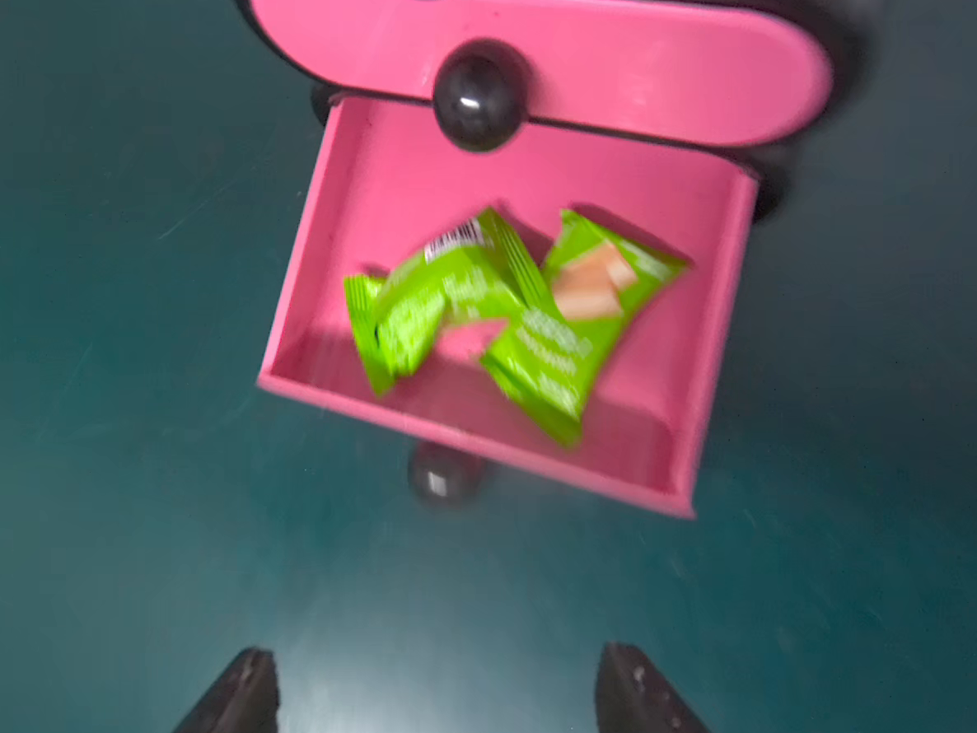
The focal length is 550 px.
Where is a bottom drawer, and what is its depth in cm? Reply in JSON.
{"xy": [395, 185], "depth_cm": 26.1}
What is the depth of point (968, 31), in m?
0.242
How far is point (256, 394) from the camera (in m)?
0.290
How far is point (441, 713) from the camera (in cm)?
23.4
